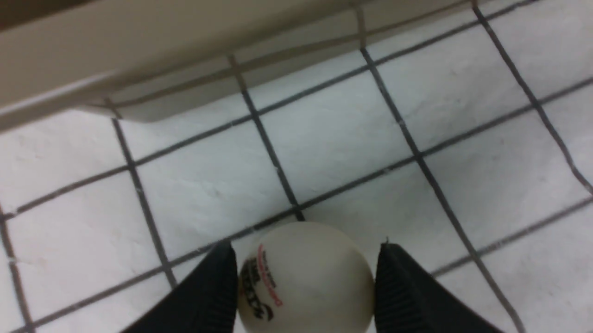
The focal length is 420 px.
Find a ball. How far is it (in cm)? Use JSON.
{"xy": [305, 278], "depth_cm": 10.5}
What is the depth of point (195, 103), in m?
0.152
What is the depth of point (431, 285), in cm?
9.3
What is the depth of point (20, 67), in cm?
6.4
